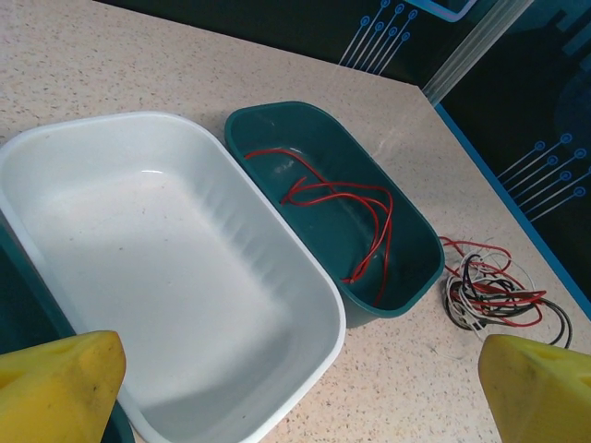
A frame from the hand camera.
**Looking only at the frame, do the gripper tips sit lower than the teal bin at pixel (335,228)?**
Yes.

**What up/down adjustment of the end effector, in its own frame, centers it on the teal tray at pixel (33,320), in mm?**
Down by 67 millimeters.

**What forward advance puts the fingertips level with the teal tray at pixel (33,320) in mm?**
Roughly 81 millimeters.

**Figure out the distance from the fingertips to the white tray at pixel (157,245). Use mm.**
Roughly 238 millimeters.

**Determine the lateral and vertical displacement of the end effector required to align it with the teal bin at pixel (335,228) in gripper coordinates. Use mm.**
Right by 39 millimeters, then down by 121 millimeters.

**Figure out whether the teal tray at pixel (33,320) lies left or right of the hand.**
Left.

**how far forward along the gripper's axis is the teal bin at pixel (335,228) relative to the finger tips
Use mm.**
Roughly 296 millimeters.

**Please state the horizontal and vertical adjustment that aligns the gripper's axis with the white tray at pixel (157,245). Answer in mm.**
Left by 120 millimeters, then down by 81 millimeters.

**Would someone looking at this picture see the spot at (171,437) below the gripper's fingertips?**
Yes.

